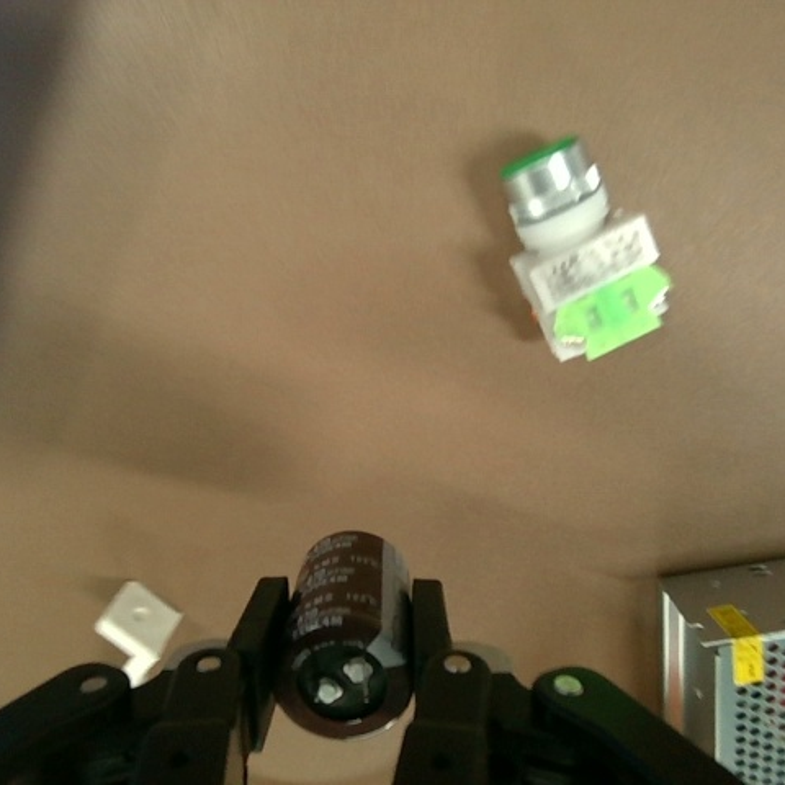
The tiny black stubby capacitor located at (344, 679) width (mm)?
26 millimeters

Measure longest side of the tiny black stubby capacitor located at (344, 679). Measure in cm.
5 centimeters

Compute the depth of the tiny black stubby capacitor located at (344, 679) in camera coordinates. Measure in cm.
13 centimeters

